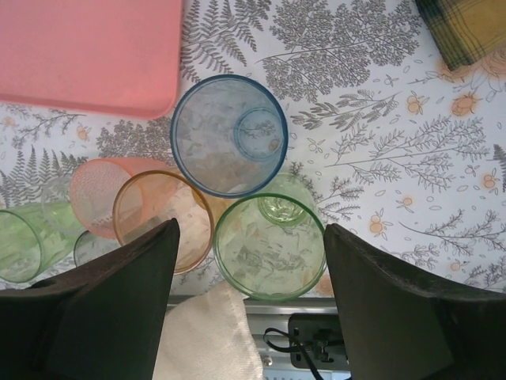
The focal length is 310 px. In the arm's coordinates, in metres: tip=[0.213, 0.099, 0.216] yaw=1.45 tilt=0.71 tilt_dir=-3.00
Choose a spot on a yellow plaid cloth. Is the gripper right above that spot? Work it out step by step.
Yellow plaid cloth: pixel (468, 28)
Spot straight below the gripper: (273, 199)
Offset right in the picture ≈ 0.150 m
Offset up in the picture ≈ 0.135 m
Picture right, in the arm's axes = (cos(yaw), sin(yaw)) = (cos(1.45), sin(1.45)) = (0.121, 0.993)
Picture up, in the arm's axes = (-sin(yaw), cos(yaw)) = (-0.993, 0.121)
Move = offset right × picture right + offset up × picture up = 0.150 × (0.121, 0.993) + 0.135 × (-0.993, 0.121) = (-0.116, 0.165) m
New position = tip + move = (0.213, 0.099) + (-0.116, 0.165) = (0.097, 0.264) m
Distance to move = √((-0.116)² + 0.165²) = 0.202 m
Lined up (within 0.02 m)? 0.202 ≥ 0.02, so no
